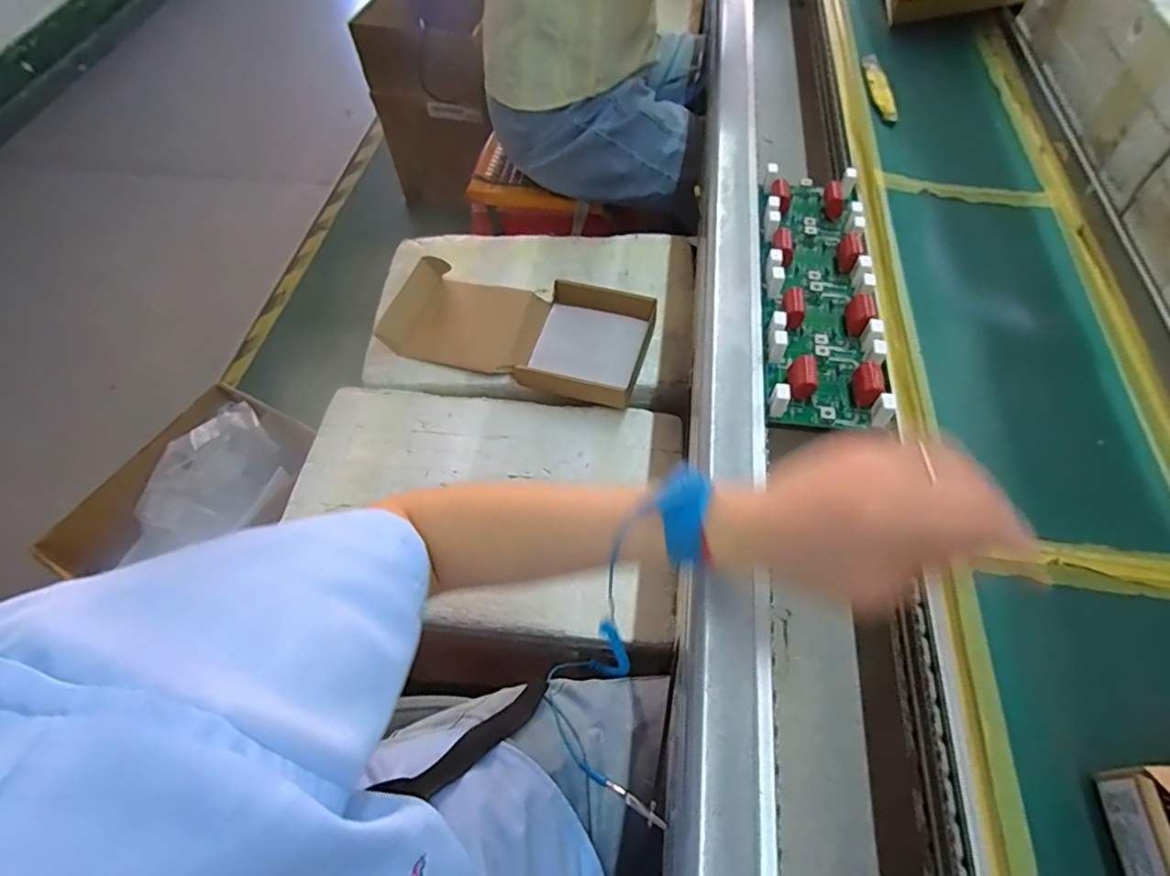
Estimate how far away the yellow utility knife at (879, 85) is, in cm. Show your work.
Opposite edges: (868, 55), (891, 124)
Actual size parallel to the image plane ≈ 8.3 cm
Size in the image = √((891 - 868)² + (124 - 55)²) = 73 px
Focal length ≈ 570 px
Distance = focal length · actual size / size in the image = 570 · 8.3 / 73 = 64.8 cm
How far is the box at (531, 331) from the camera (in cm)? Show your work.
Opposite edges: (388, 305), (645, 356)
Actual size parallel to the image plane ≈ 34.6 cm
Size in the image = √((645 - 388)² + (356 - 305)²) = 262 px
Distance = focal length · actual size / size in the image = 570 · 34.6 / 262 = 75.3 cm
